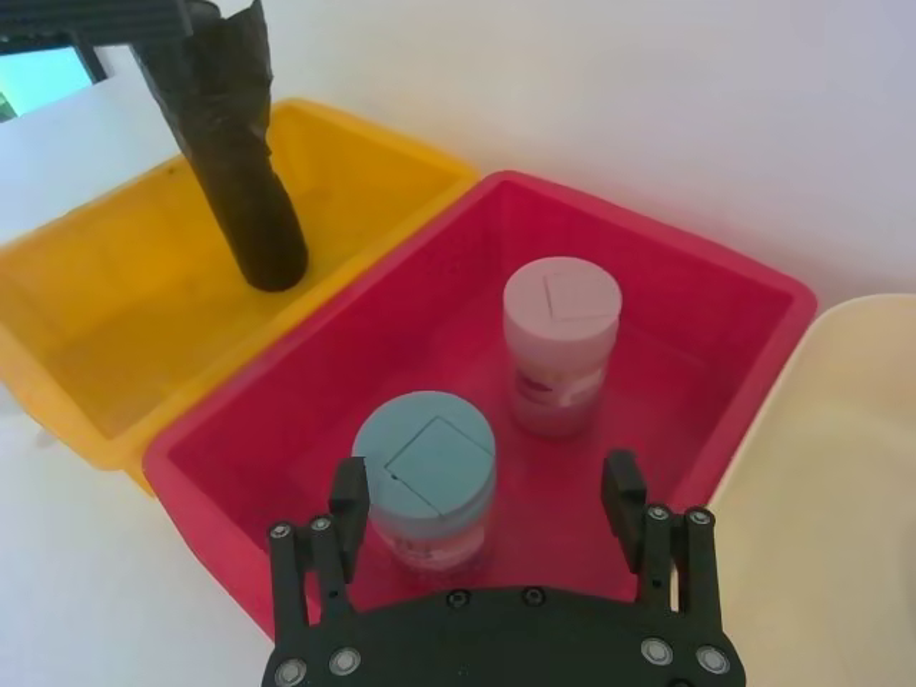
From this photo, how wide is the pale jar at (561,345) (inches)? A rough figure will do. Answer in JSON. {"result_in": 2}
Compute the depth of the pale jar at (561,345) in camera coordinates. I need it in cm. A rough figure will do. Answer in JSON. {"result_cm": 23}
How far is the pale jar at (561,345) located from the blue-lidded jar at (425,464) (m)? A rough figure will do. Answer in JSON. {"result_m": 0.08}
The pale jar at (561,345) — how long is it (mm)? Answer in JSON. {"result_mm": 87}
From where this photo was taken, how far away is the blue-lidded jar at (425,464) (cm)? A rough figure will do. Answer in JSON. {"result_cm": 19}
